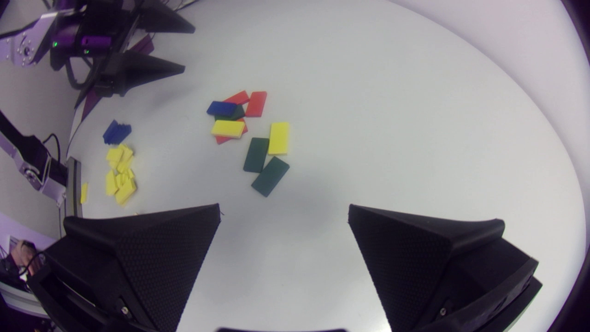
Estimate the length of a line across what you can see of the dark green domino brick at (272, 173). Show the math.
Physical size: about 4.1 cm
Edges: (258, 191), (282, 161)
Apparent size = sqrt((282 - 258)^2 + (191 - 161)^2) = 38 px
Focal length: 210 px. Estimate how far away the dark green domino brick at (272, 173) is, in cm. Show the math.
Depth = focal length * physical size / apparent size = 210 * 4.1 / 38 = 22.7 cm
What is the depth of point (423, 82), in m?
0.252
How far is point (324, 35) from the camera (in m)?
0.336
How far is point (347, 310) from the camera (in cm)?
15.1
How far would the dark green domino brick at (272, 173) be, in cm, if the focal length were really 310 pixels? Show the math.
Depth = focal length * physical size / apparent size = 310 * 4.1 / 38 = 33.4 cm
